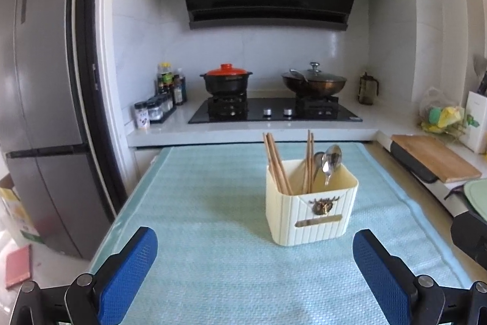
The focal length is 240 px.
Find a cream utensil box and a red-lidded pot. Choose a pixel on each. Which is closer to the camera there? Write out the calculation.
Cream utensil box: pixel (307, 217), depth ≈ 40.5 cm
Red-lidded pot: pixel (225, 80), depth ≈ 98.7 cm
Depths: 40.5 < 98.7
Closer to the camera: cream utensil box
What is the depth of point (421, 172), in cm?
57.7
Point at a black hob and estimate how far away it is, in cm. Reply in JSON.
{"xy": [233, 108], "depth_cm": 104.4}
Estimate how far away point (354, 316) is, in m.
0.286
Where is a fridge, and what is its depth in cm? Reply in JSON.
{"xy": [62, 199], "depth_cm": 91.1}
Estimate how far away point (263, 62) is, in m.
1.268
